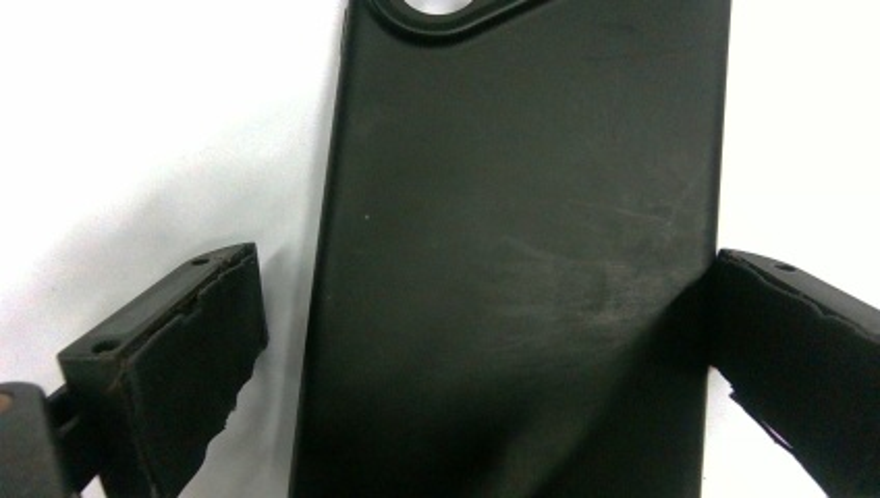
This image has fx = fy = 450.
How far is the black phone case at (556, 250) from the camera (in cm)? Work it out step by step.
True span ≈ 6.8 cm
Endpoints: (322, 237), (710, 260)
Apparent span = √((710 - 322)² + (260 - 237)²) = 389 px
Depth = focal length × true span / apparent span = 450 × 6.8 / 389 = 7.9 cm
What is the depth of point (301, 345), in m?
0.094
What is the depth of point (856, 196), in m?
0.096
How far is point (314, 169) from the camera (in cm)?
9.6
